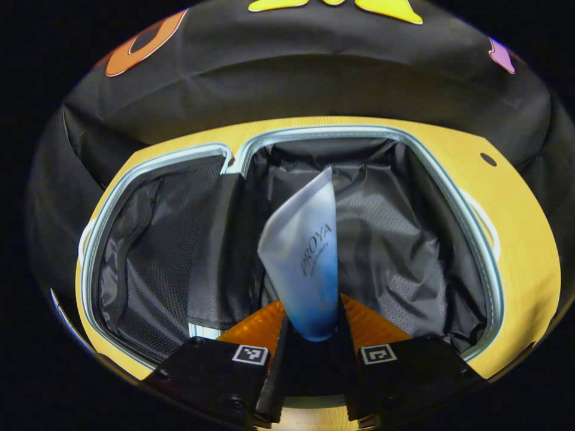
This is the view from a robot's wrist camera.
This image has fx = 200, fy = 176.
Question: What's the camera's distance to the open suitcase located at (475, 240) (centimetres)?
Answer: 9.8 centimeters

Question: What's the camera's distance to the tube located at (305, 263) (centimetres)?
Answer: 7.8 centimeters

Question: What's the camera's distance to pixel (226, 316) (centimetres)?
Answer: 10.5 centimeters

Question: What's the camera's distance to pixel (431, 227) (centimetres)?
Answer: 15.3 centimeters

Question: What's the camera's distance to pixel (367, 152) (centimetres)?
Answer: 22.0 centimeters

